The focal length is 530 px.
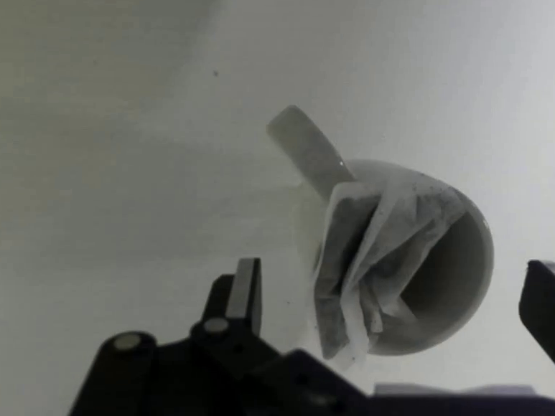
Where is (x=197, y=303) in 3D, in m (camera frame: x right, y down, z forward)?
(-0.047, 0.057, 0.314)

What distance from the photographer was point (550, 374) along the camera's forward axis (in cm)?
35.2

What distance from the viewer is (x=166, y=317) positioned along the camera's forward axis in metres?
0.31

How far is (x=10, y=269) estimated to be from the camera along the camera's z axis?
0.29 metres

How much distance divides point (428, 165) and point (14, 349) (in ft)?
0.86

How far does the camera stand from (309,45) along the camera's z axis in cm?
27.7

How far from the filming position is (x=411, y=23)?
0.28m

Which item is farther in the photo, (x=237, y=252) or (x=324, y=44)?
(x=237, y=252)

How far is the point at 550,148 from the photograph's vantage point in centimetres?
30.5

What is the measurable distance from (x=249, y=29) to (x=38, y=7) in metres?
0.10

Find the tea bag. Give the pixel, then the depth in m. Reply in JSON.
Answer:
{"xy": [390, 239], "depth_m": 0.163}

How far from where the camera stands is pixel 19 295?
301 mm

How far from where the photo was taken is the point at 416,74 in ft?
0.94

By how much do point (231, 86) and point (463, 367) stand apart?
0.774 feet

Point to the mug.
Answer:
(457, 292)

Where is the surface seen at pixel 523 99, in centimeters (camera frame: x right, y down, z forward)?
(14.0, -6.2, 29.5)

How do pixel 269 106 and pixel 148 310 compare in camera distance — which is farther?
pixel 148 310

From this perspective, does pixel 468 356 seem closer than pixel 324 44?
No

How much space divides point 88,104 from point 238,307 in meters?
0.19
